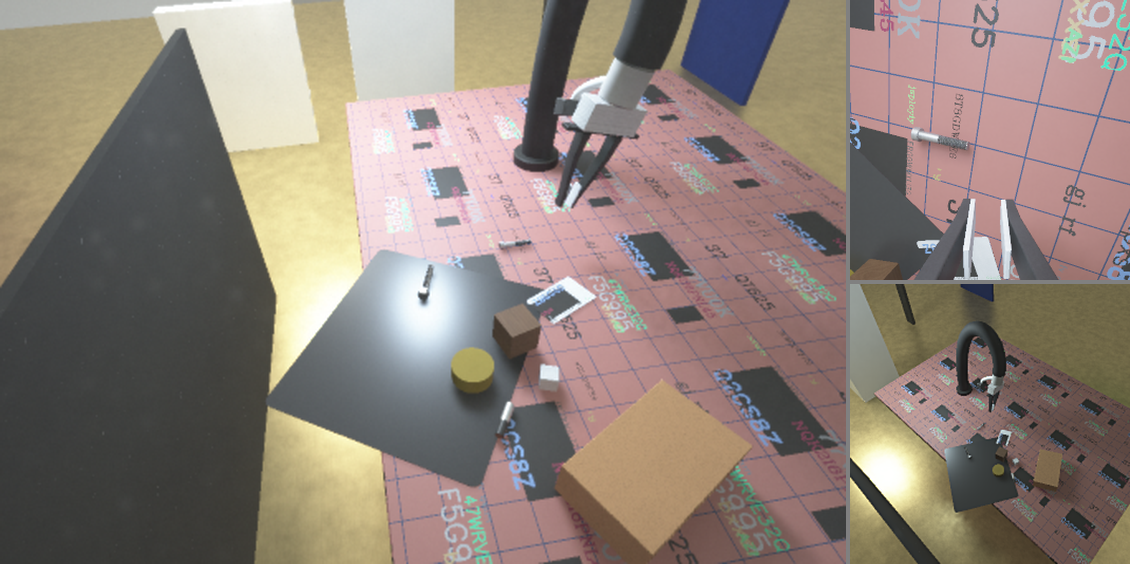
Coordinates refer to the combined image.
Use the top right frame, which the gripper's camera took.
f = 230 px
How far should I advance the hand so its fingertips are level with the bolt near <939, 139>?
About 8.4 cm.
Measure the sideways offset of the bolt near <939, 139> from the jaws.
I'd say 4.2 cm left.
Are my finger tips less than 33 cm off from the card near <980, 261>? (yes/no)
Yes
